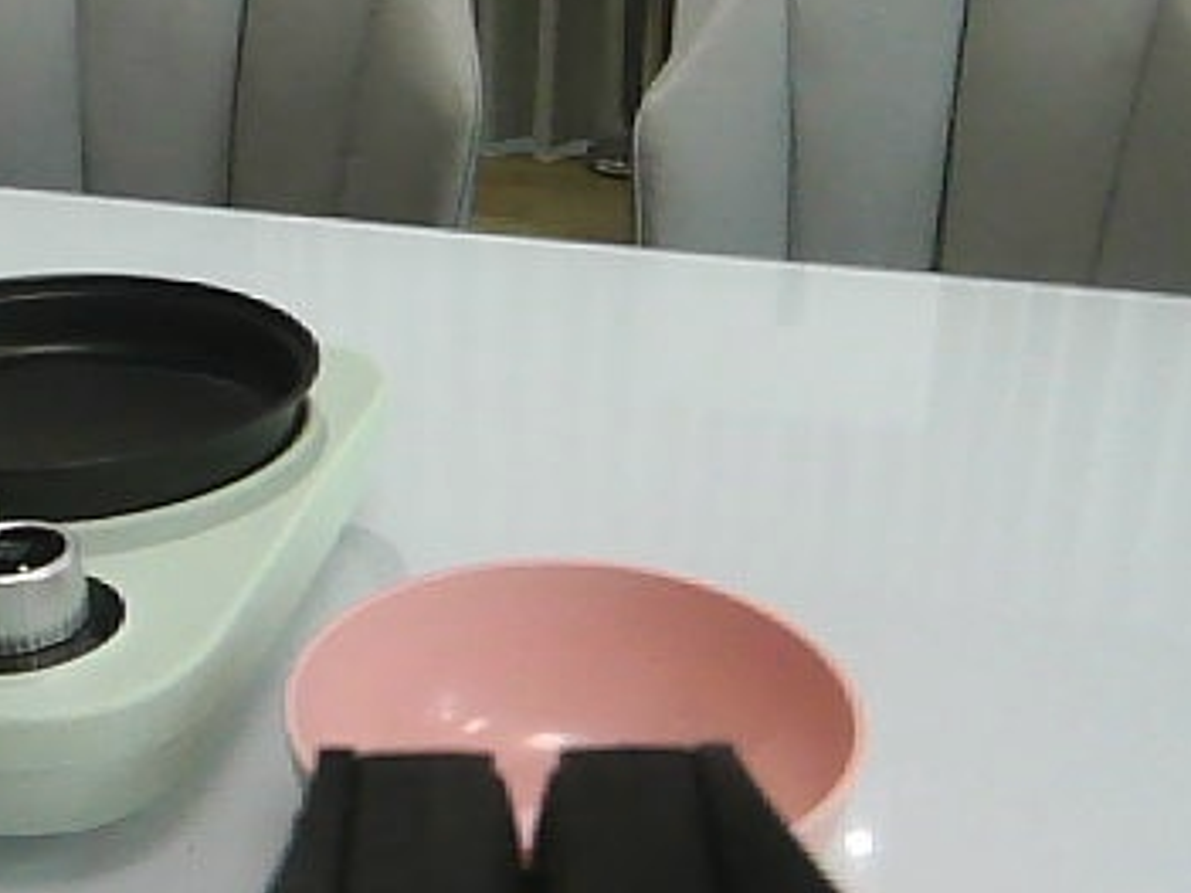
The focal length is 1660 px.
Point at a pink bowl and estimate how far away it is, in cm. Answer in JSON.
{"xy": [524, 663], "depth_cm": 43.6}
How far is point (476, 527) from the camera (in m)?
0.59
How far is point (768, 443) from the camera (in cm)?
66.8
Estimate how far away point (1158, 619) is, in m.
0.54
